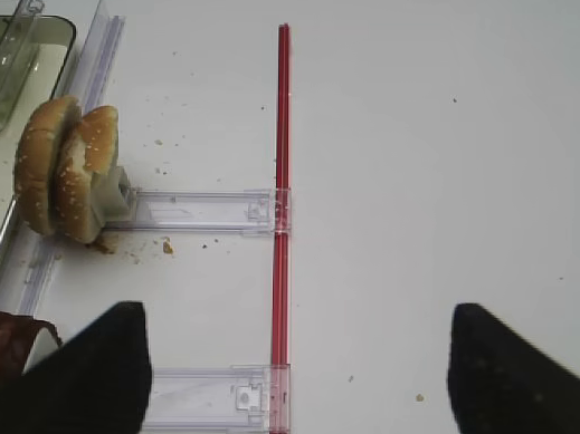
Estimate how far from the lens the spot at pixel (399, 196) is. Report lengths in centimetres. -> 41.8 centimetres.
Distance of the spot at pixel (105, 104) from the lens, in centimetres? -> 46.9 centimetres.
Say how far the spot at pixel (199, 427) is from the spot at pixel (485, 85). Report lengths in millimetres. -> 374 millimetres.
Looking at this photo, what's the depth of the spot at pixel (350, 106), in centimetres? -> 47.3 centimetres.
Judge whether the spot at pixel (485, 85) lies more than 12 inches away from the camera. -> Yes.
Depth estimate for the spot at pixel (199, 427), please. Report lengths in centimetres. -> 32.2 centimetres.
